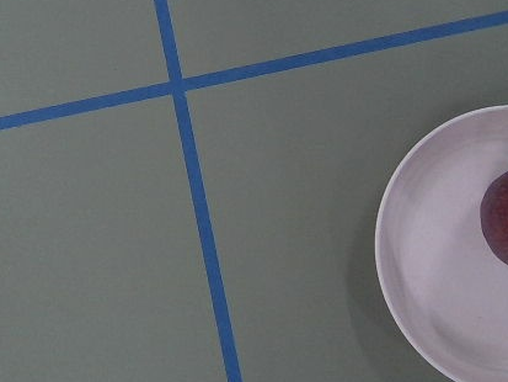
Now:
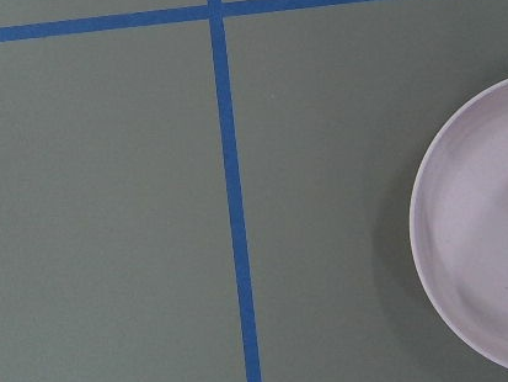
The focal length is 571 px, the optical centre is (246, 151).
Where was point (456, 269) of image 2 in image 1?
[429, 304]
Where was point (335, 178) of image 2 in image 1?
[304, 229]
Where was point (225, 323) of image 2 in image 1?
out of view
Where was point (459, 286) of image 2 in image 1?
[434, 320]
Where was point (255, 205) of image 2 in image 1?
[231, 263]
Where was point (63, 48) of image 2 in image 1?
[39, 134]
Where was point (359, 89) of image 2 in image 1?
[317, 143]
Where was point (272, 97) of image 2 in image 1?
[237, 160]
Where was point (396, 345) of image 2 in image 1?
out of view
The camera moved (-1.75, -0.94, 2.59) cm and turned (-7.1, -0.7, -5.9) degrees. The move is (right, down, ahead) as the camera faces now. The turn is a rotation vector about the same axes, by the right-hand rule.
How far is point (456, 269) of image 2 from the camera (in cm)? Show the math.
Match in image 1: (429, 304)
Lens distortion: small
Without the rotation = (429, 304) rotated by (7.1, 0.7, 5.9) degrees = (419, 249)
Shift in x = 419 − 456 = -37 px
Pixels from centre = 419 − 246 = 173 px
Depth = (focal length × move right − pixels from centre × move ahead) ÷ shift = (571 × (-1.75) − 173 × 2.59) ÷ (-37) = (-999.25 − 448.07) ÷ (-37) = -1447.32 ÷ (-37) = 39.1 cm
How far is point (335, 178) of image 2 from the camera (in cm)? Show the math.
Match in image 1: (304, 229)
Lens distortion: small
Without the rotation = (304, 229) rotated by (7.1, 0.7, 5.9) degrees = (306, 164)
Shift in x = 306 − 335 = -29 px
Pixels from centre = 306 − 246 = 60 px
Depth = (focal length × move right − pixels from centre × move ahead) ÷ shift = (571 × (-1.75) − 60 × 2.59) ÷ (-29) = (-999.25 − 155.4) ÷ (-29) = -1154.65 ÷ (-29) = 39.8 cm
